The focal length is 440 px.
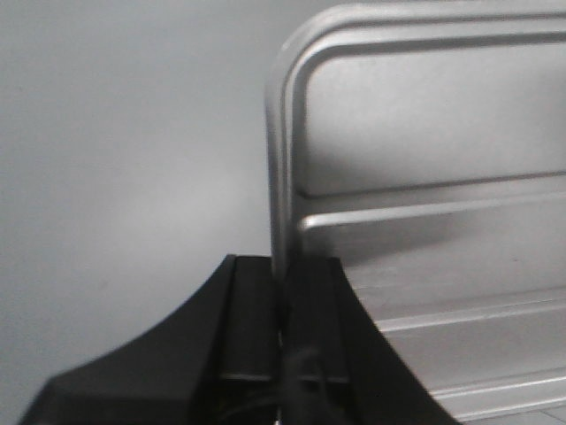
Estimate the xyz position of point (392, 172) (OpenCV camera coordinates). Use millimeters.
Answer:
(34, -6, 126)

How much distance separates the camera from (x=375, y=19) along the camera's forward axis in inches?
4.04

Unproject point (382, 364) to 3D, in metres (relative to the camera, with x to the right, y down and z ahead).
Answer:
(0.019, 0.030, 0.076)

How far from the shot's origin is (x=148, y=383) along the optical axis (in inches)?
2.41

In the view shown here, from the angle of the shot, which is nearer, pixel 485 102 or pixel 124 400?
pixel 124 400

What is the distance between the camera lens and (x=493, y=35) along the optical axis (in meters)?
0.109

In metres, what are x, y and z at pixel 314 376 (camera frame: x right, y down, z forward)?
(0.007, 0.031, 0.073)

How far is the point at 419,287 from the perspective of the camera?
142 mm

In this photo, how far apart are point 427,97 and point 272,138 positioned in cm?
4.4

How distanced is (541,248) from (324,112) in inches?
3.35

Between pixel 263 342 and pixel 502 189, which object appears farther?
pixel 502 189

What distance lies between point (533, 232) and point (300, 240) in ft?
0.249

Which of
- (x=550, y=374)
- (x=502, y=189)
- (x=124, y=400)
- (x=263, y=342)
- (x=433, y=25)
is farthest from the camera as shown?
(x=550, y=374)

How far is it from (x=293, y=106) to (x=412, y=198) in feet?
0.157

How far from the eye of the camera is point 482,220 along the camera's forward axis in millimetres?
133

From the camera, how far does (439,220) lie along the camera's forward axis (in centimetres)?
13.1

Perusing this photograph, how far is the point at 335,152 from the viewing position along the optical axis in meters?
0.117

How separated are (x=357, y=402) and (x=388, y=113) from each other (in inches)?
2.97

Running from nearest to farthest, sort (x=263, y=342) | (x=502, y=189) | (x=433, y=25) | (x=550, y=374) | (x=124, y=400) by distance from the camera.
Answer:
(x=124, y=400) → (x=263, y=342) → (x=433, y=25) → (x=502, y=189) → (x=550, y=374)

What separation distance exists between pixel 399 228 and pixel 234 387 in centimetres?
7.4

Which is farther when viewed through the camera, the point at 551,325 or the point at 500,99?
the point at 551,325

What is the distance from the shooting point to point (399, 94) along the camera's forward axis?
11.6cm

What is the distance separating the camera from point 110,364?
0.067 metres
